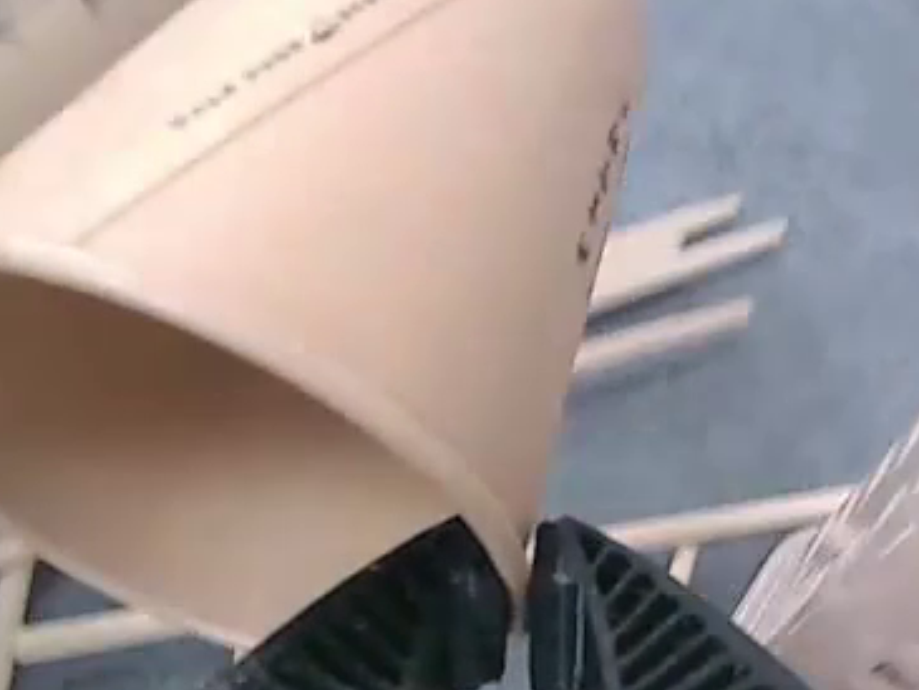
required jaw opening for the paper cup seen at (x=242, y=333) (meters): 0.067
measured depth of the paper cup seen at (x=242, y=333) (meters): 0.094
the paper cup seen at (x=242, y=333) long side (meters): 0.106
